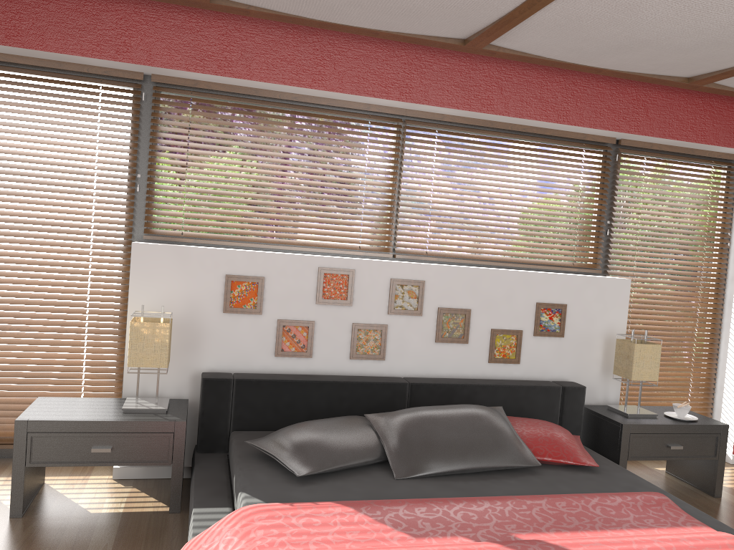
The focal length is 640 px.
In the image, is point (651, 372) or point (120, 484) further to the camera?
point (651, 372)

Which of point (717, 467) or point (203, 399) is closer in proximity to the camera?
point (203, 399)

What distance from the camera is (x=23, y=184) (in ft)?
11.0

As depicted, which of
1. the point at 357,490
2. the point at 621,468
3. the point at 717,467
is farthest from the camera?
the point at 717,467

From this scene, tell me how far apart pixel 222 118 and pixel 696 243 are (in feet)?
10.6

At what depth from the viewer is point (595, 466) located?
304cm

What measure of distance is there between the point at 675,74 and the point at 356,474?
282 centimetres

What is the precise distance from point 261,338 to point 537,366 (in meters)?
1.64

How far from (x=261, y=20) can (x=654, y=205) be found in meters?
2.82

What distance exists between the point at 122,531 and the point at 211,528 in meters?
0.72

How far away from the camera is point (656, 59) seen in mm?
3232

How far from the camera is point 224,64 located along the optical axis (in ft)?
10.9

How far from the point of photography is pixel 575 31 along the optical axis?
9.70ft

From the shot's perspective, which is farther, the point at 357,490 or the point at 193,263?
the point at 193,263

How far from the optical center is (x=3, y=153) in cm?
324

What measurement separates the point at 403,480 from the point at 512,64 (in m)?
2.46

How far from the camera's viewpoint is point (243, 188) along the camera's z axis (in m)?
3.57

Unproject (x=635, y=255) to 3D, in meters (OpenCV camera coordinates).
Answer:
(1.78, -0.13, 4.21)

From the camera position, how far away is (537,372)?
3.79 m

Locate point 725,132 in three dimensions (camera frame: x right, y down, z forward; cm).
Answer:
(233, -93, 413)

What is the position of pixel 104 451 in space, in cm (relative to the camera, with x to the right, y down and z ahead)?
(-114, 77, 277)

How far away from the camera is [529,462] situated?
288 centimetres

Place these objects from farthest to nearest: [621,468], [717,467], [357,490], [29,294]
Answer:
[717,467]
[29,294]
[621,468]
[357,490]
